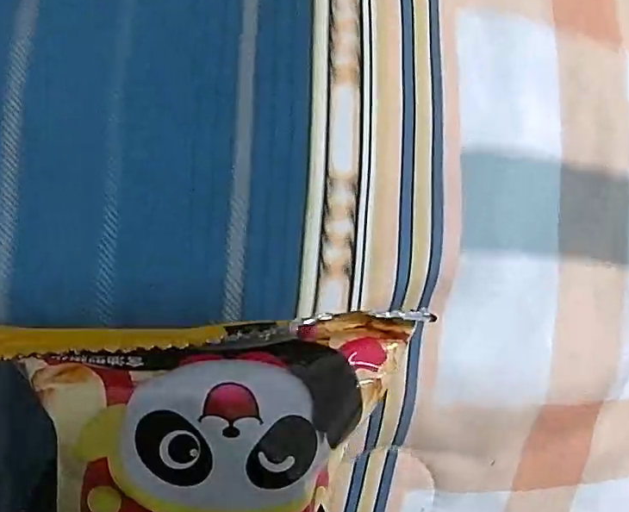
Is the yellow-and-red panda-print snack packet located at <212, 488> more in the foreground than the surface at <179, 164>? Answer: yes
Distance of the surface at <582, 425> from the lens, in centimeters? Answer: ~14.7 centimeters
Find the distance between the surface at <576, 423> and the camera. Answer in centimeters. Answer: ~14.7 centimeters
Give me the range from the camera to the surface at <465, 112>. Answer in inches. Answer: ~5.6 inches
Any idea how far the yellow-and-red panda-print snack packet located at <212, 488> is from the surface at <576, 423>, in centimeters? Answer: ~12.0 centimeters
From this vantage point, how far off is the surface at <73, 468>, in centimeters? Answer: ~8.1 centimeters
